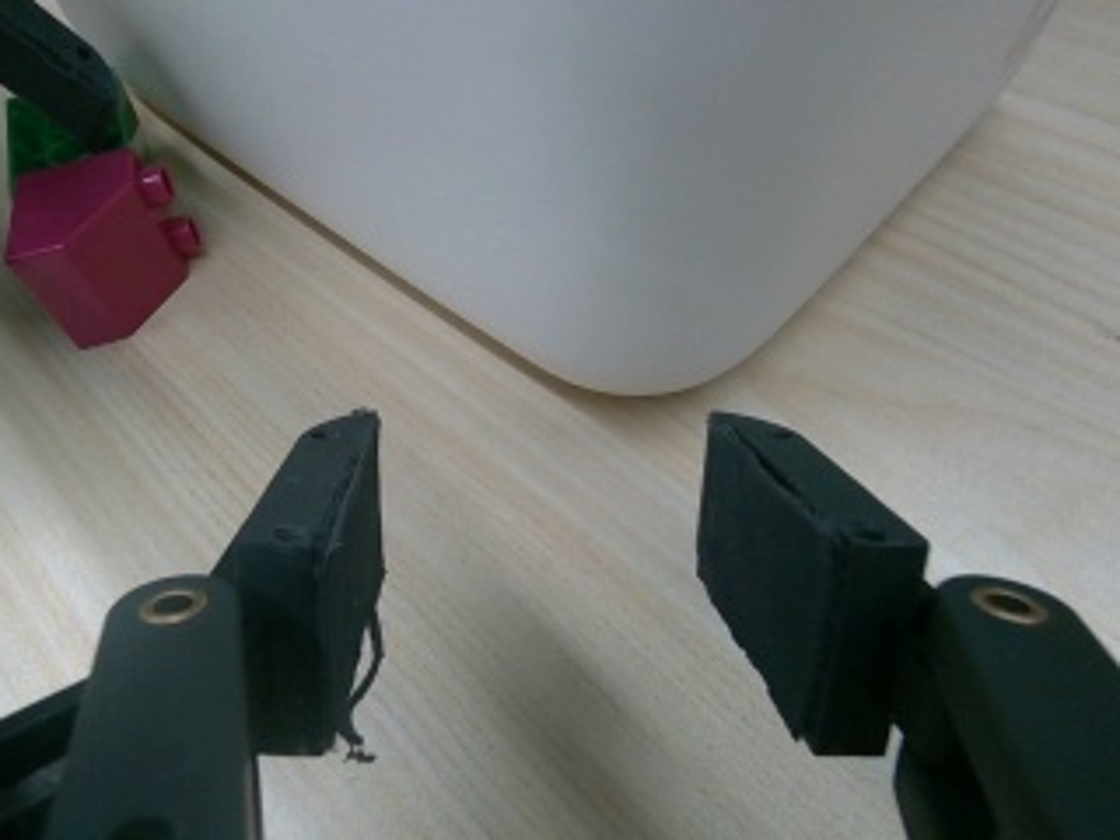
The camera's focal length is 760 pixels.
Input: width of the magenta block @ <99, 250>? [m] Answer in JSON.
Output: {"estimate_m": 0.041}
Input: In this picture, how far from the camera is the magenta block @ <99, 250>? [m] Answer in JSON.
Output: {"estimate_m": 0.175}
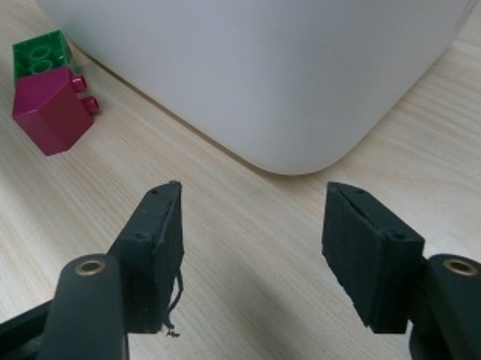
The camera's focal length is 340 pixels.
Input: In this picture, how far from the camera is the magenta block @ <53, 113>? [m] Answer in JSON.
Output: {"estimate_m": 0.174}
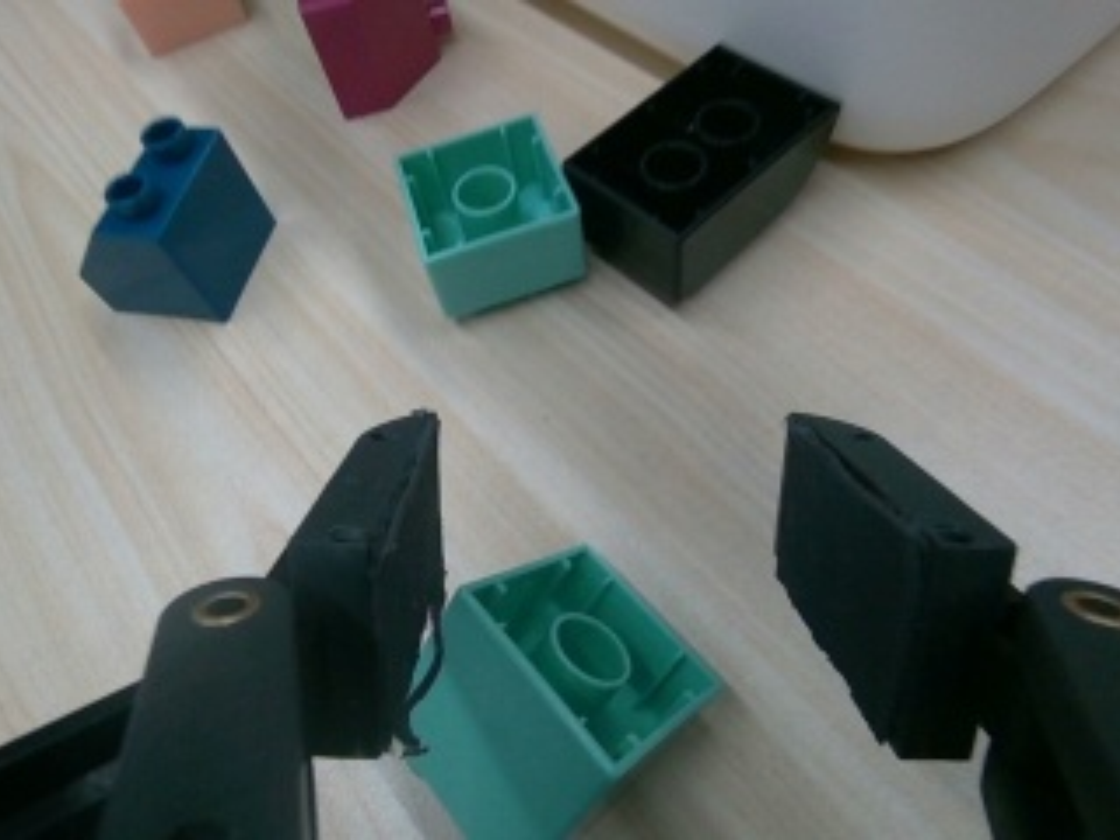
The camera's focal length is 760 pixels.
Input: In this picture, how far from the camera is the dark blue brick @ <183, 232>? [m] Answer in JSON.
Output: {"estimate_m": 0.156}
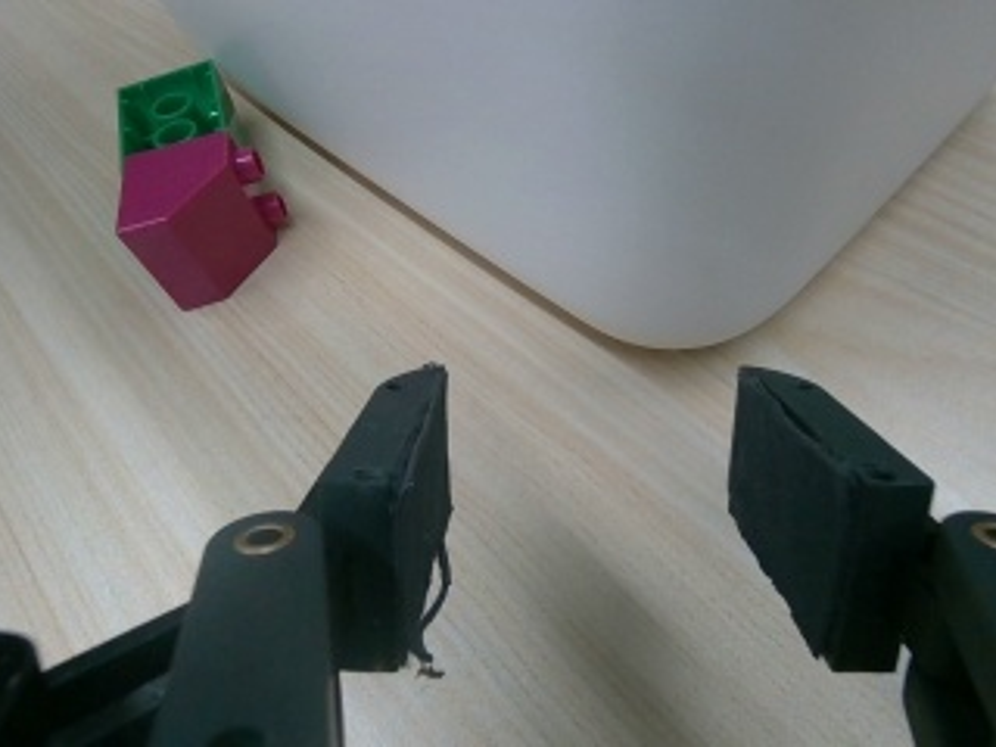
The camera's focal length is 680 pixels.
Input: In this picture, how far from the camera is the magenta block @ <197, 228>? [m] Answer in JSON.
Output: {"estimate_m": 0.176}
